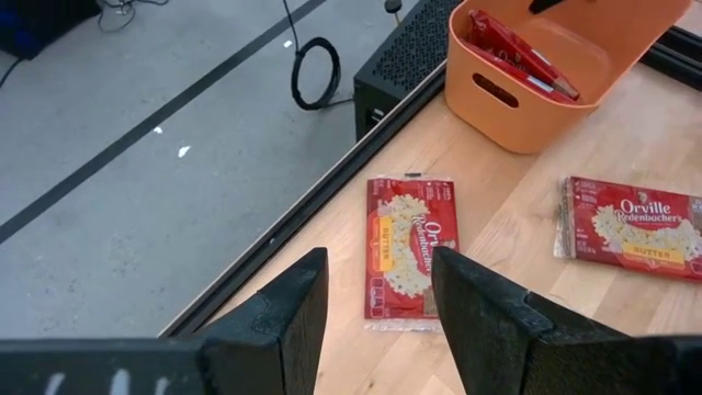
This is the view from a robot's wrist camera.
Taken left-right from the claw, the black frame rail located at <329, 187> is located 4.0 centimetres to the left.
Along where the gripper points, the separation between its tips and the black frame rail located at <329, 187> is 30.5 centimetres.
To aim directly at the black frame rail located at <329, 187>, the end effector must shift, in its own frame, down.
